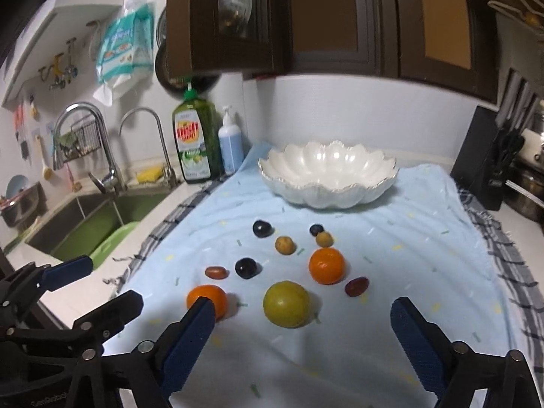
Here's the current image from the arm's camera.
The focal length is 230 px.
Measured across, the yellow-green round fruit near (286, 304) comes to 4.7 cm.
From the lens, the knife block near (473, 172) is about 42.5 cm away.
